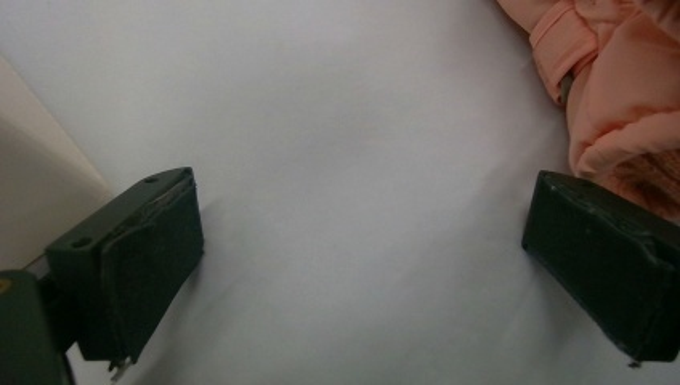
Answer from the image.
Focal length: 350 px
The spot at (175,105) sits 113 mm from the camera.
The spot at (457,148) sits 113 mm from the camera.
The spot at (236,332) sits 88 mm from the camera.
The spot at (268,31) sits 130 mm from the camera.
